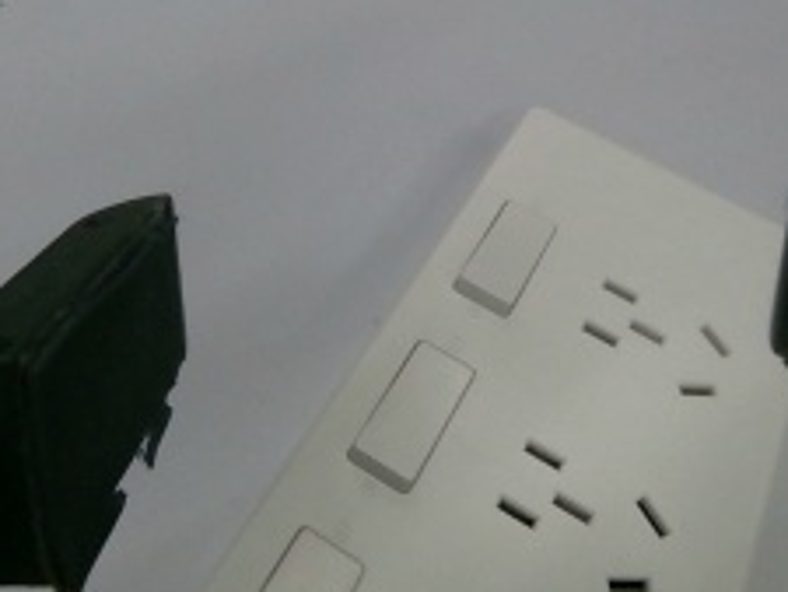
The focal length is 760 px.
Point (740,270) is 2.5 centimeters above the work surface.
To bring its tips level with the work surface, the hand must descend 7.9 centimeters.
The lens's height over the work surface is 17.4 centimeters.
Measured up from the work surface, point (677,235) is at 2.5 centimeters.
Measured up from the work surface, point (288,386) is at 0.0 centimeters.
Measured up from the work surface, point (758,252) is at 2.4 centimeters.
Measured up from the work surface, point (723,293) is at 2.4 centimeters.
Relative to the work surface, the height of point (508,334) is 2.5 centimeters.
